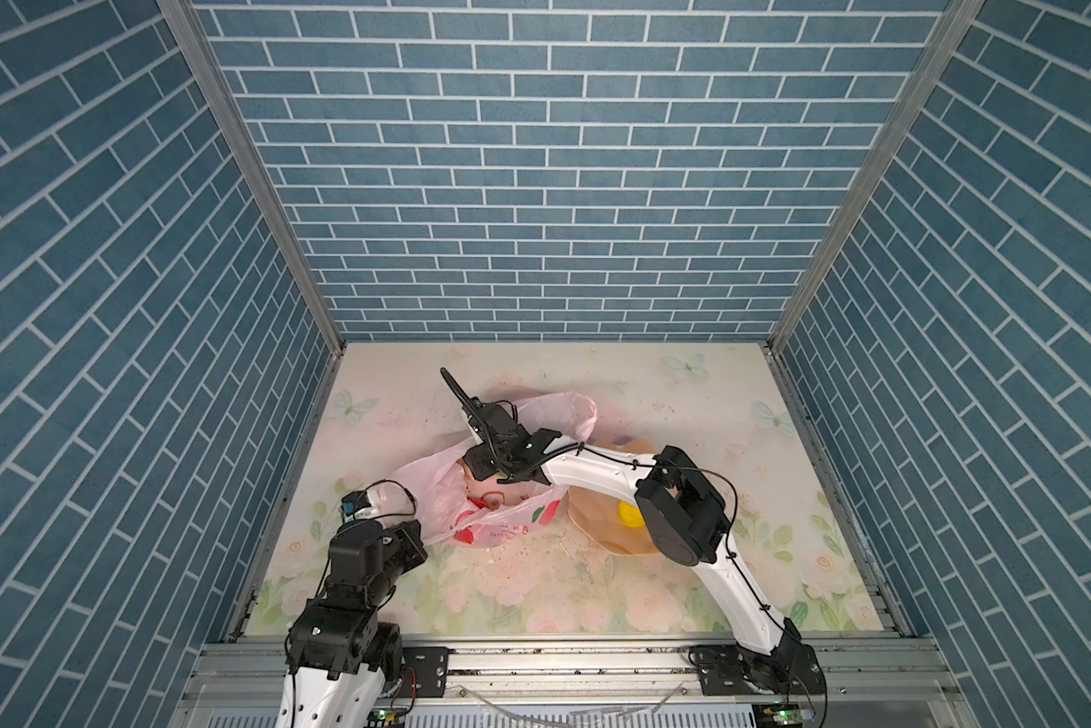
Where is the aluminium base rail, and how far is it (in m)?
(237, 672), 0.763 m
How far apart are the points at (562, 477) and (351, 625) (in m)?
0.322
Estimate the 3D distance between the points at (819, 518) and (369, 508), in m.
0.859
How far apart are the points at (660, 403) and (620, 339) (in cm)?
24.7
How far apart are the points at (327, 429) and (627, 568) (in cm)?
73.1
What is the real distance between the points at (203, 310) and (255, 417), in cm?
24.1
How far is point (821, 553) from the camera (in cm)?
88.7
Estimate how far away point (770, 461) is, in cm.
102.4
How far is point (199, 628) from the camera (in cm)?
76.3
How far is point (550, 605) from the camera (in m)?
0.824
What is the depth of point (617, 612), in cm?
81.8
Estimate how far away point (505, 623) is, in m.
0.804
